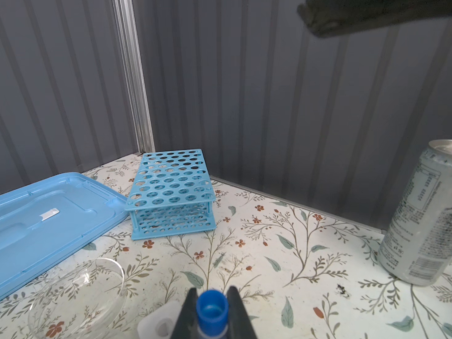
Query: Looking at the picture, what's the actual width of the sky-blue many-holed rack?
Result: ~0.13 meters.
Query: Which has more distance from the camera: the blue cap or the sky-blue many-holed rack?
Result: The sky-blue many-holed rack.
Query: how far is it the blue cap seen at <212, 302> to the sky-blue many-holed rack seen at <171, 197>
Result: ~0.23 meters.
